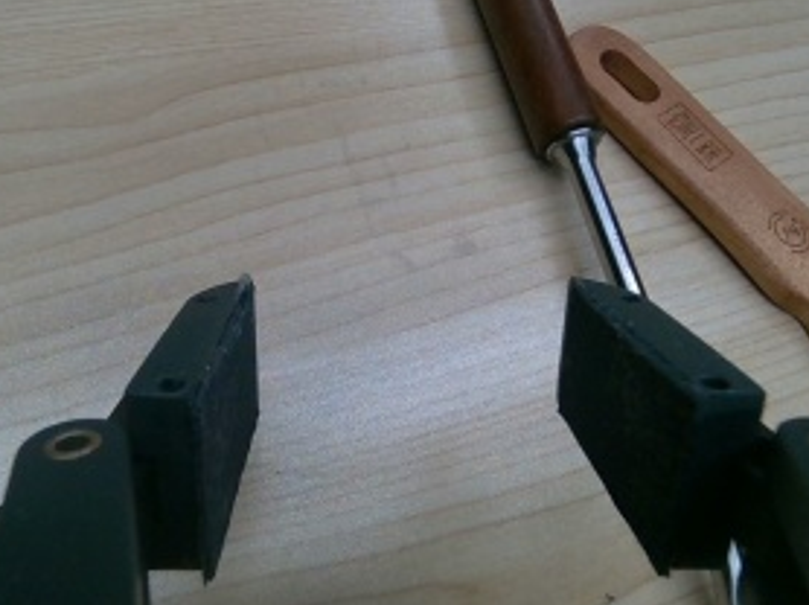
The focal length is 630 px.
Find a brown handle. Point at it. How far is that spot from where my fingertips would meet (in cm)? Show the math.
Where the fingertips would meet: at (398, 333), depth ≈ 11.4 cm
Brown handle: at (545, 82), depth ≈ 15.9 cm
Ahead = object depth - fingertip depth = 15.9 - 11.4 = 4.5 cm
Right of the fingertips ≈ 4.1 cm
Down from the fingertips ≈ -6.0 cm
Distance = √(ahead² + right² + down²) = √(4.5² + 4.1² + (-6.0)²) = 8.5 cm
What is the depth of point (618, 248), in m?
0.144
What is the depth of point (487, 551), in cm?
12.6
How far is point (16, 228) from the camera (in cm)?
14.1
